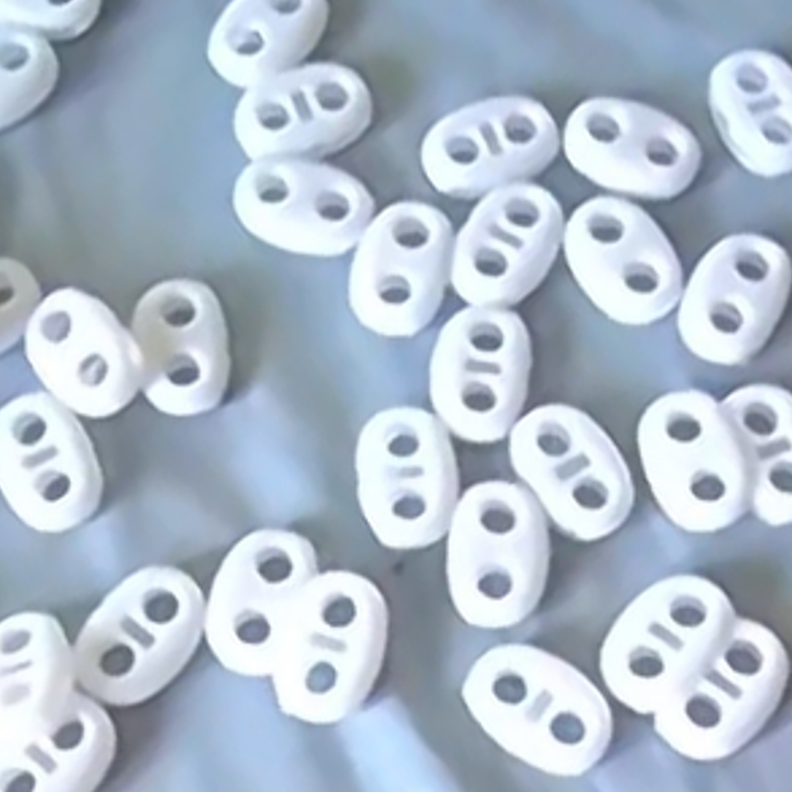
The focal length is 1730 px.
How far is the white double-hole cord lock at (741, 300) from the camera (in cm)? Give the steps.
Opposite edges: (766, 237), (704, 360)
Actual span ≈ 2.2 cm
Span in the image = √((766 - 704)² + (360 - 237)²) = 138 px
Distance = focal length · actual span / span in the image = 1730 · 2.2 / 138 = 27.6 cm
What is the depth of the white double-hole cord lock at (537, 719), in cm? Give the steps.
Opposite edges: (472, 666), (604, 754)
Actual span ≈ 2.3 cm
Span in the image = √((604 - 472)² + (754 - 666)²) = 159 px
Distance = focal length · actual span / span in the image = 1730 · 2.3 / 159 = 25.0 cm
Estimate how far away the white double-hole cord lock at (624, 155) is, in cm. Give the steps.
Opposite edges: (564, 127), (700, 166)
Actual span ≈ 2.3 cm
Span in the image = √((700 - 564)² + (166 - 127)²) = 141 px
Distance = focal length · actual span / span in the image = 1730 · 2.3 / 141 = 28.2 cm
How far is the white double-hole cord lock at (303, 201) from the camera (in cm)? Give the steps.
Opposite edges: (233, 207), (374, 207)
Actual span ≈ 2.3 cm
Span in the image = 374 - 233 = 141 px
Distance = focal length · actual span / span in the image = 1730 · 2.3 / 141 = 28.2 cm
